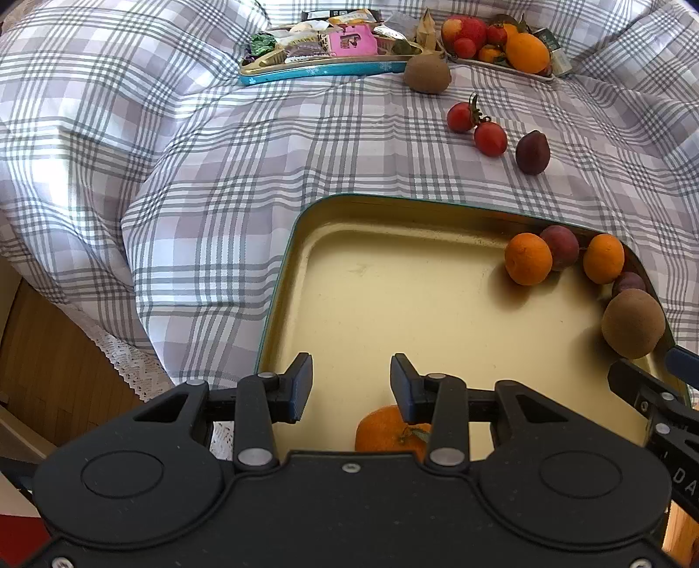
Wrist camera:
[request] How much farther into the scene does the point at (553, 206) lie than the point at (511, 319) (cm)? Answer in JSON.
[reply] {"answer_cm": 4.3}
[request] How much farther into the scene does the point at (373, 135) lie than the point at (535, 195) (cm)? Answer in JSON.
[reply] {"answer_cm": 4.6}
[request] Camera-to-point at (430, 363) range (cm)? Answer in JSON.
[reply] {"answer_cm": 20.5}
[request] How far does the point at (326, 260) lie from the point of view of this shot (cm)? Answer in JSON.
[reply] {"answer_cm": 23.8}
